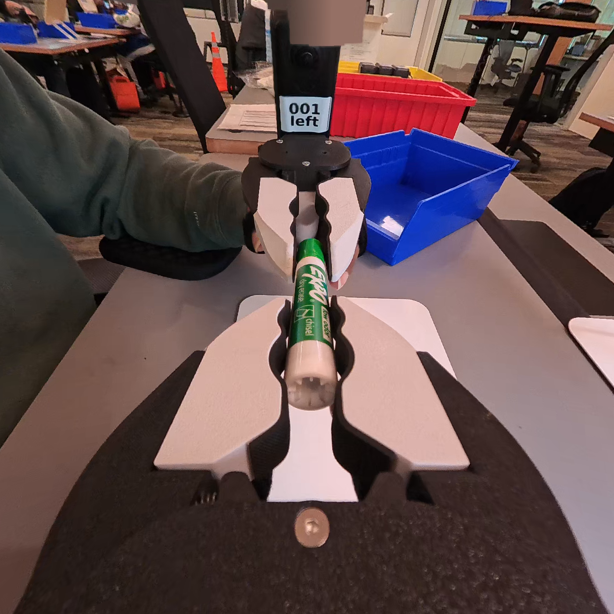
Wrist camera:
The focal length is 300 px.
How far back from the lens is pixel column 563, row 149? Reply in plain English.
The distance from the camera to pixel column 563, row 149 is 3.745 metres.
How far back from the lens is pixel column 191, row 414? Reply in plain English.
The distance from the camera to pixel column 191, row 414 is 0.073 metres.
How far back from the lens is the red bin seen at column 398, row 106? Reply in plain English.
The distance from the camera to the red bin seen at column 398, row 106 is 0.744 metres.
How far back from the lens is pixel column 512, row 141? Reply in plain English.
The distance from the camera to pixel column 512, row 141 is 3.174 metres.
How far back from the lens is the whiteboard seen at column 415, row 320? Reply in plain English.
The distance from the camera to the whiteboard seen at column 415, row 320 is 0.353 metres.
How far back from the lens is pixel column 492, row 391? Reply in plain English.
The distance from the camera to pixel column 492, row 391 is 0.286 metres.
